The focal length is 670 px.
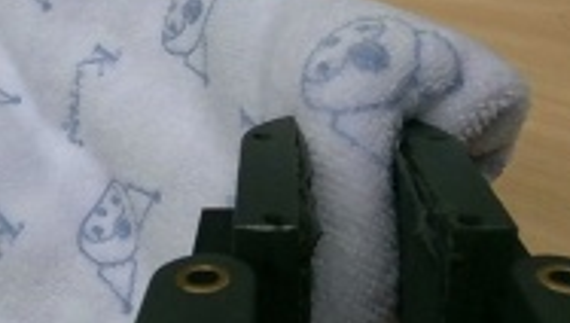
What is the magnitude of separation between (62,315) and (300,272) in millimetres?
56

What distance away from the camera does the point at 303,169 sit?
0.092m

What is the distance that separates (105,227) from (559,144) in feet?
0.712

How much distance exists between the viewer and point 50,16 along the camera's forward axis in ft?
0.535

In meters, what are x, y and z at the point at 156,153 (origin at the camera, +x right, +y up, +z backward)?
(-0.023, 0.001, -0.121)

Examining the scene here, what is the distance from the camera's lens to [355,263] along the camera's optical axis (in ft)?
0.294

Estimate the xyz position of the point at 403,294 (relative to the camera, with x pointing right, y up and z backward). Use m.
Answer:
(0.016, -0.017, -0.088)

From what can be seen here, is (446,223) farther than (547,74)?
No

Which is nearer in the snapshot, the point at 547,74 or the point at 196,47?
the point at 196,47

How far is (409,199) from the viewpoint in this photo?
8.5cm

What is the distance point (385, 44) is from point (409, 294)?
36mm

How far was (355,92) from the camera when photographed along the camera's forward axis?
9.5 cm

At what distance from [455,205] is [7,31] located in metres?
0.134

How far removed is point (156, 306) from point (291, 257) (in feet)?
0.055

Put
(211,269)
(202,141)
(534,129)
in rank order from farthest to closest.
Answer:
(534,129), (202,141), (211,269)

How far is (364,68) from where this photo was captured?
3.79 inches

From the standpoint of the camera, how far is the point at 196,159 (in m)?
0.115

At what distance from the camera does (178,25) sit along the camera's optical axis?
0.137m

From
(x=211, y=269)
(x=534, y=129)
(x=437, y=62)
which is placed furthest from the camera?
(x=534, y=129)

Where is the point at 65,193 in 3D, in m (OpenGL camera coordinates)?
(-0.043, -0.006, -0.131)

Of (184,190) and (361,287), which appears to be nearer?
(361,287)

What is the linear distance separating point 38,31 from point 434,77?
0.108 meters

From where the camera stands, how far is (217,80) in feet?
0.397
